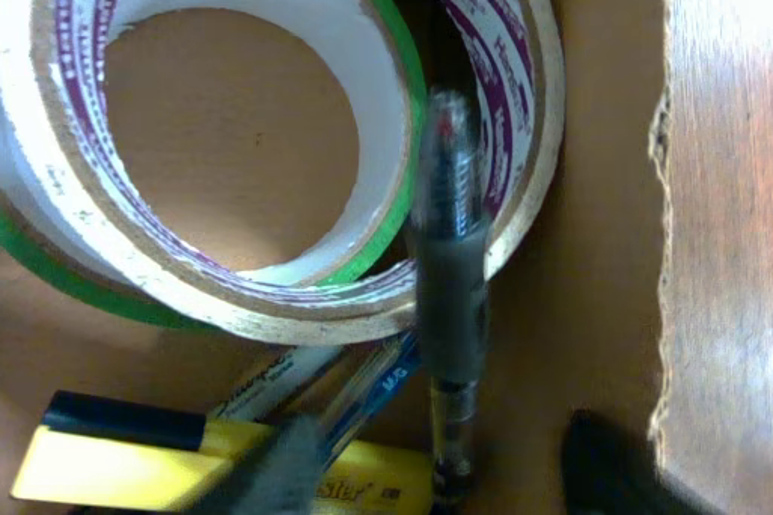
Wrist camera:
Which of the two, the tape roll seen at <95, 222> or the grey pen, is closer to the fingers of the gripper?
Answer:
Given the tape roll seen at <95, 222> and the grey pen, the closer one to the gripper is the grey pen.
